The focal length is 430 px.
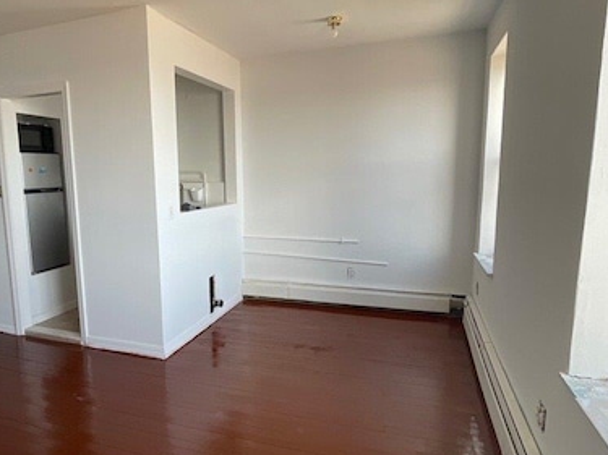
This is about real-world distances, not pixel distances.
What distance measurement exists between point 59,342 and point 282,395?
6.69ft

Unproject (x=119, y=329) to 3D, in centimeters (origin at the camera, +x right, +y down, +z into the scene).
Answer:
(-147, 81, 323)

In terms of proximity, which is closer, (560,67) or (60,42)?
(560,67)

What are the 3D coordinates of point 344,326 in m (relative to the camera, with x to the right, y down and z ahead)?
(0.34, 0.89, 3.93)

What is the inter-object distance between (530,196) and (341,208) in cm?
239

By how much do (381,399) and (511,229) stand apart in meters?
1.24

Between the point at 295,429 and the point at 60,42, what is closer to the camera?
the point at 295,429

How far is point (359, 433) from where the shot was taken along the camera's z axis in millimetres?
2334

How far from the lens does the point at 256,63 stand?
4470mm

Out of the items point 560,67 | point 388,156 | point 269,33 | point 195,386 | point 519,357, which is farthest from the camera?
point 388,156

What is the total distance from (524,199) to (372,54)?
2460 mm

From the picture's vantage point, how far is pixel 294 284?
15.1 ft

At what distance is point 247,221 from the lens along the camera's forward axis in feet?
15.5

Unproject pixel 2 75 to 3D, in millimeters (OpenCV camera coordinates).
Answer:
(-2447, -1234, 3247)

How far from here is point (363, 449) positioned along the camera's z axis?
7.21 ft

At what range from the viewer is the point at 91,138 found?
3.08 metres

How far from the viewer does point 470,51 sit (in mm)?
4000

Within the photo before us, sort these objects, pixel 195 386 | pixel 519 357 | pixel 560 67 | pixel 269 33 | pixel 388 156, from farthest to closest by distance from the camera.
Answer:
pixel 388 156, pixel 269 33, pixel 195 386, pixel 519 357, pixel 560 67

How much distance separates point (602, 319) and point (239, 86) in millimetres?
3840

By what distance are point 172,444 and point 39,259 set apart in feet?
8.21

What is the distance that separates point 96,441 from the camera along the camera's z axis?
2.12m

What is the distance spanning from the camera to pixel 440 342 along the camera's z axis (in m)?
3.62

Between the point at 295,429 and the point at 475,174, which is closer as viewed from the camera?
the point at 295,429
